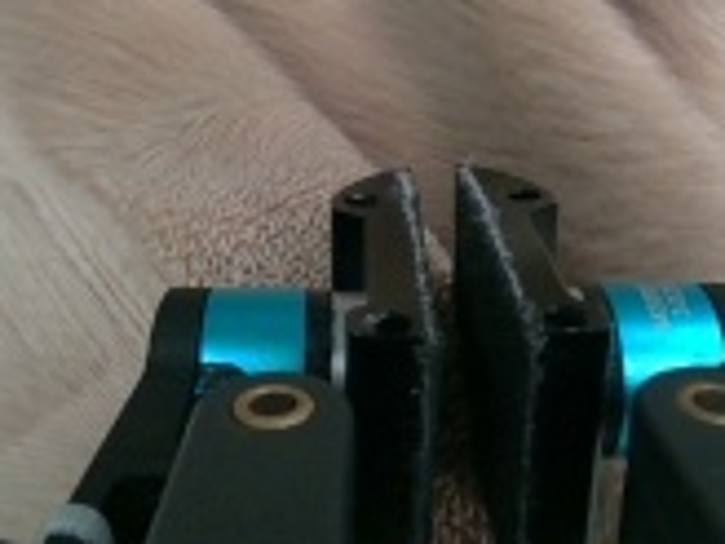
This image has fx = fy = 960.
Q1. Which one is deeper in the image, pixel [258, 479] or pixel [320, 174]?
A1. pixel [320, 174]

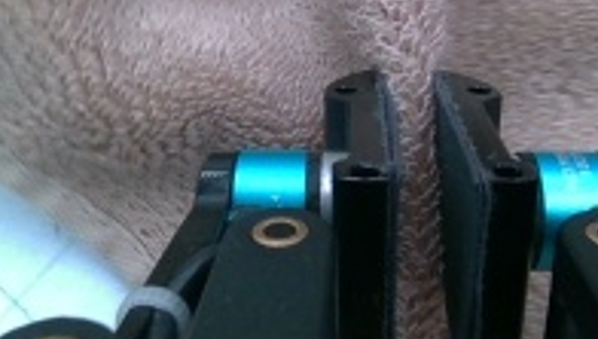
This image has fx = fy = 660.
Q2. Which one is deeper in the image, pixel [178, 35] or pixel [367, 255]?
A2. pixel [178, 35]

